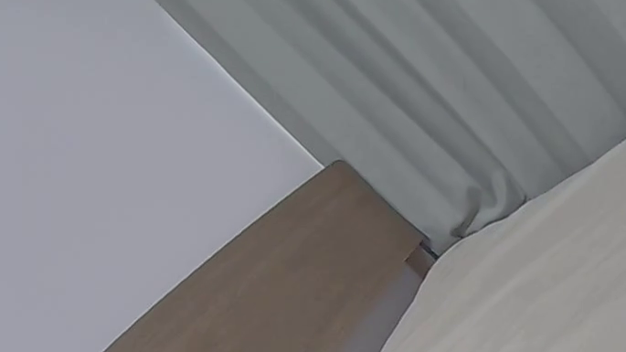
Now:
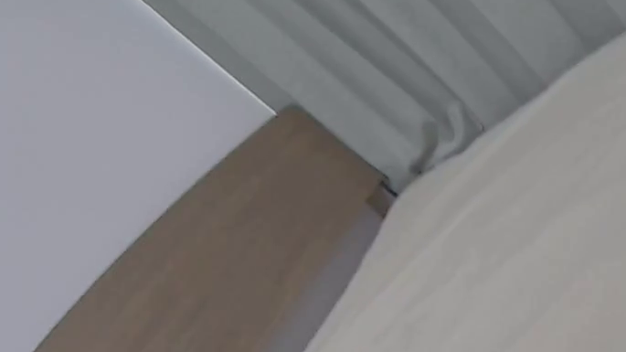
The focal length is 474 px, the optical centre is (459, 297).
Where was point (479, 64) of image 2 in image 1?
[525, 135]
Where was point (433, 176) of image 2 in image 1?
[474, 242]
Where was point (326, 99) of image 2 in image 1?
[374, 158]
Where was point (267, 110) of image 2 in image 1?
[315, 163]
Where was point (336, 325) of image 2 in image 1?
out of view
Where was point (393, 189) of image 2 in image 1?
[433, 251]
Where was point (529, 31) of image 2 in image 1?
[576, 107]
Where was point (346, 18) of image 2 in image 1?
[399, 82]
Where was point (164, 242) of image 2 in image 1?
[208, 288]
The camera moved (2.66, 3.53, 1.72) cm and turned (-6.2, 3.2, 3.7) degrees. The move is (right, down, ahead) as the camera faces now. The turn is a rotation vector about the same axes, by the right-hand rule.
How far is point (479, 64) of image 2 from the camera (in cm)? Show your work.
Same point in image 1: (525, 135)
Lens distortion: too large to triangulate
Estimated depth ≈ 119.1 cm
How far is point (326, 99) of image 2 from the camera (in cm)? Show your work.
Same point in image 1: (374, 158)
Lens distortion: too large to triangulate
Estimated depth ≈ 132.9 cm
